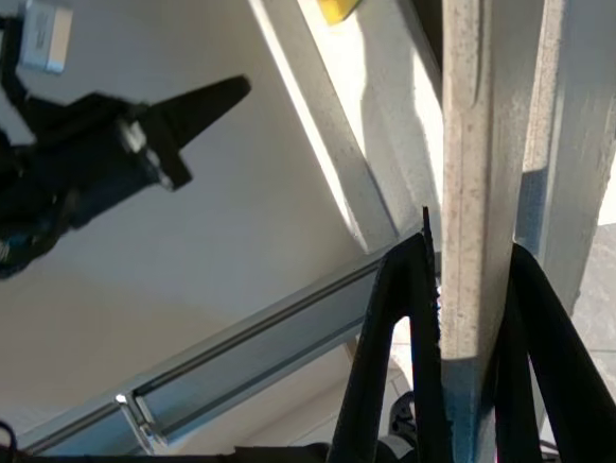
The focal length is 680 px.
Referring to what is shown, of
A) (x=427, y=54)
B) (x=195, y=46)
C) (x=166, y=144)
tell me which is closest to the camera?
(x=166, y=144)

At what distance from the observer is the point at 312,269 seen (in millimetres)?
753

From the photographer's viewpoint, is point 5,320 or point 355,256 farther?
point 355,256

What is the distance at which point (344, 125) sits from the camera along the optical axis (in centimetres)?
76.6

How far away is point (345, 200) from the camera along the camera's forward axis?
0.762m

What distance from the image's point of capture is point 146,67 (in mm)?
699

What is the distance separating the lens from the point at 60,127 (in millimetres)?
447

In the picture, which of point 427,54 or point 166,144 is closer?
point 166,144

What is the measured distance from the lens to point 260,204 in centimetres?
73.8

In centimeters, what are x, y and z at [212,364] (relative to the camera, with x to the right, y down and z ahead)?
(-9.7, 13.8, 72.0)

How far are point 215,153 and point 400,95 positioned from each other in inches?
7.74

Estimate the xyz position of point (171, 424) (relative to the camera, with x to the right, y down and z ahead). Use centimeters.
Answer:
(-13.7, 19.6, 70.7)

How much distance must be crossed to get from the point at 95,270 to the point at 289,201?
8.21 inches

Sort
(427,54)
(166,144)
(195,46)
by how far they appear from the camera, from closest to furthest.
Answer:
(166,144), (427,54), (195,46)

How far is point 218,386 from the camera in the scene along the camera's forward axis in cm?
73.0

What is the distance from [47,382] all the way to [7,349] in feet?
0.148

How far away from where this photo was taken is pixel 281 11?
2.463 feet

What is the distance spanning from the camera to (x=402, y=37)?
635 mm

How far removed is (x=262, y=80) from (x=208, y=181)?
126mm

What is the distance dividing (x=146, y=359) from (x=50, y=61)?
0.334 meters

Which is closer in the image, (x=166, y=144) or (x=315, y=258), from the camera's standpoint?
(x=166, y=144)

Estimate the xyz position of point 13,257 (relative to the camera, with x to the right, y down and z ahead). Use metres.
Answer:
(-0.175, 0.016, 0.435)

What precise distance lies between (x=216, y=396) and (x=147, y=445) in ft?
0.269
